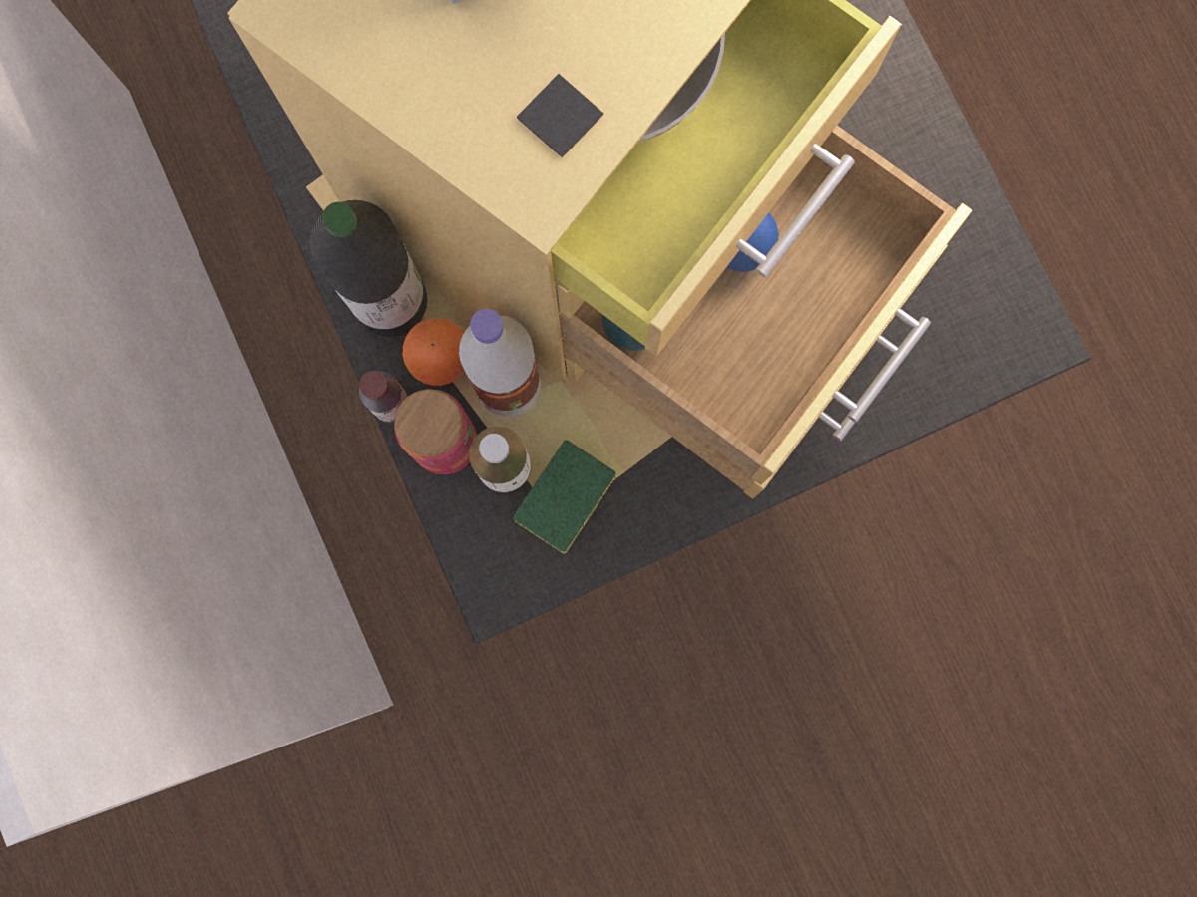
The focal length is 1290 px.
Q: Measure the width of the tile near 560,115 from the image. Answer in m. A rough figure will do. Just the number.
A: 0.05
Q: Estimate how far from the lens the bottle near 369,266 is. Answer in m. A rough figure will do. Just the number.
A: 1.28
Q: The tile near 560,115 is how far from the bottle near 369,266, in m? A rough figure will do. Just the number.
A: 0.34
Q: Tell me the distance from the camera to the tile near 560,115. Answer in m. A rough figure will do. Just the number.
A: 1.01
